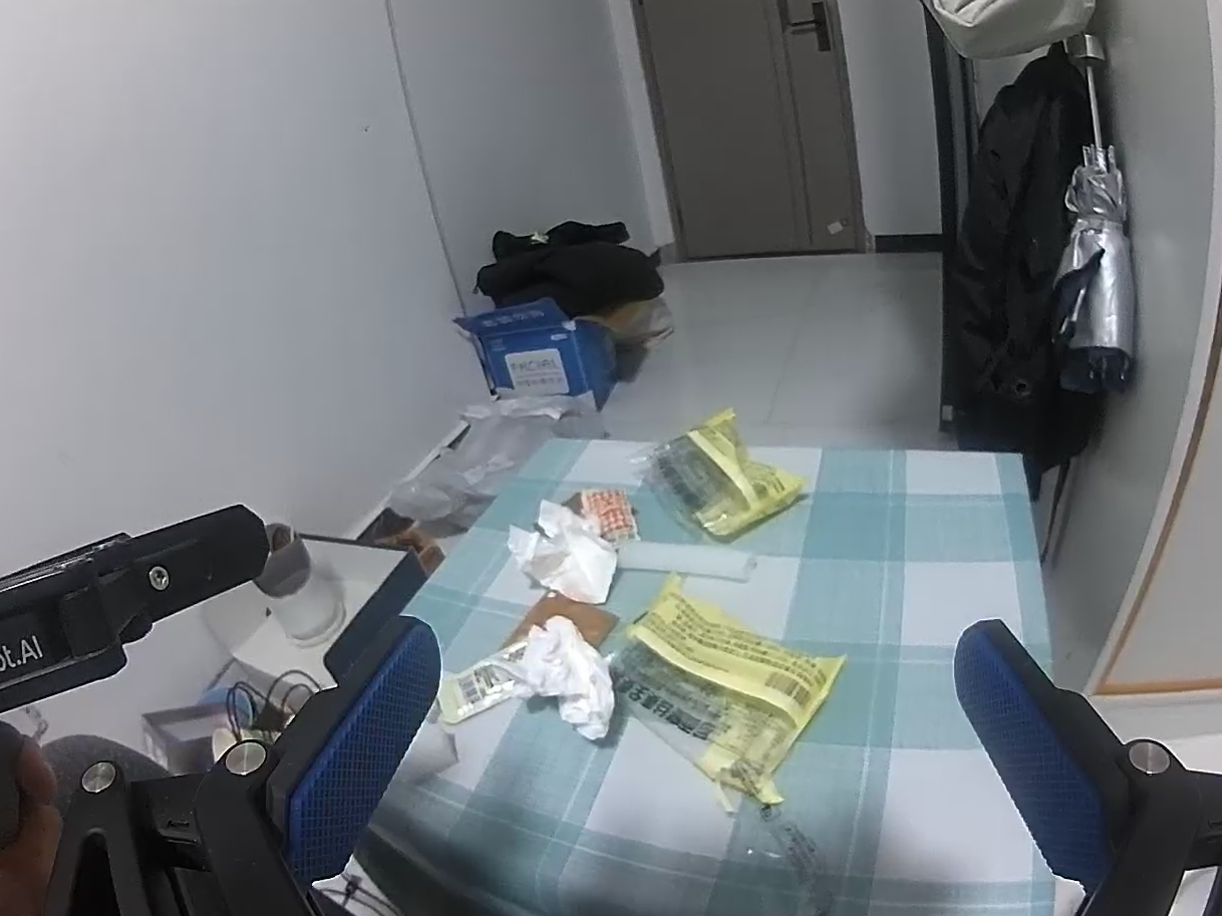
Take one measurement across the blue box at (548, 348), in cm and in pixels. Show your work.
Real size ≈ 37.5 cm
Endpoints: (470, 335), (615, 360)
Size in the image = √((615 − 470)² + (360 − 335)²) = 147 px
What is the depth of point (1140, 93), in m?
0.344
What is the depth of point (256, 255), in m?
0.833
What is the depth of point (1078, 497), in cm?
63.1
